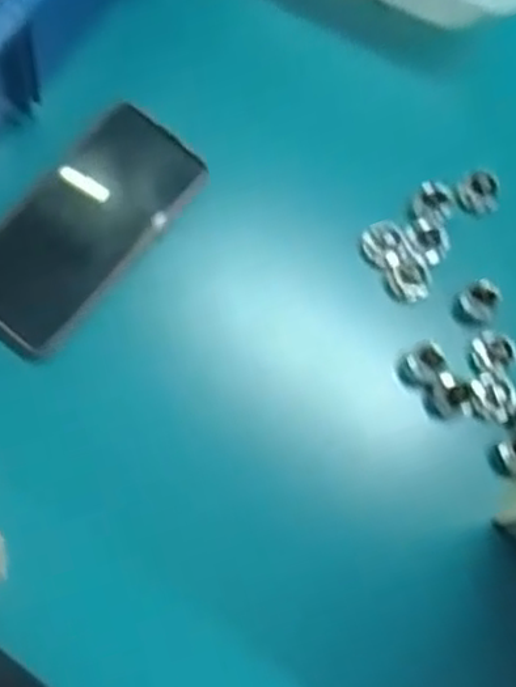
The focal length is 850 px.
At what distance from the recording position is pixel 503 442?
0.56m

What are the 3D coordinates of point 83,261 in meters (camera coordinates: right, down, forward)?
(-0.112, -0.051, 0.532)

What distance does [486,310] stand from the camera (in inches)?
22.56

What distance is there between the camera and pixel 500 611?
54.8 cm

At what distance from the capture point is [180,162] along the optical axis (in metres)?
0.56

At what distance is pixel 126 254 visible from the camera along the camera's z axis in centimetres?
54.1

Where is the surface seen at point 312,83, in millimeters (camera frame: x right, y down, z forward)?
(38, -201, 690)

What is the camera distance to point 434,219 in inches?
23.19

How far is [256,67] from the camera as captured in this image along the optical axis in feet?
2.19

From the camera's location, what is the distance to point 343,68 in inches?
27.33

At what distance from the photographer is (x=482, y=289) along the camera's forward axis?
0.58 meters

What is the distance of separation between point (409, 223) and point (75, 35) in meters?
0.26

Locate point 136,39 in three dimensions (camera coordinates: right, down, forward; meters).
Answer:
(-0.089, -0.215, 0.615)
